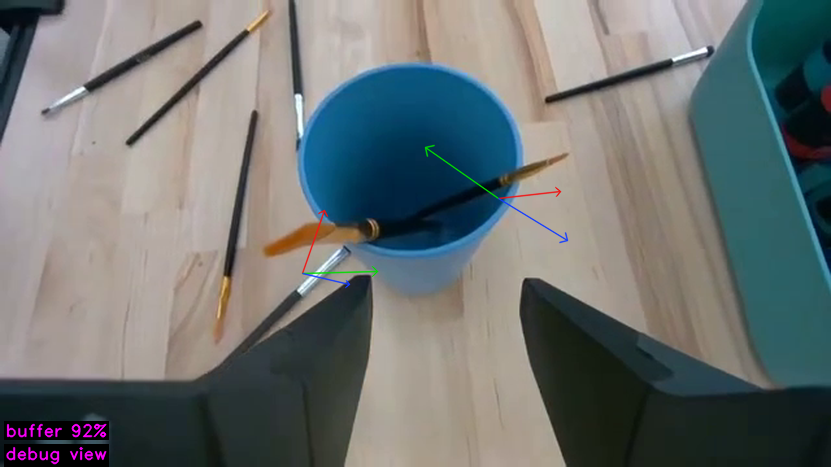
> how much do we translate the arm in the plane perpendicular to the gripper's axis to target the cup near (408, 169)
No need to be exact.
13 mm to the left, 9 mm up
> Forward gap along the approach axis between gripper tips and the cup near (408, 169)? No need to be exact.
approx. 131 mm
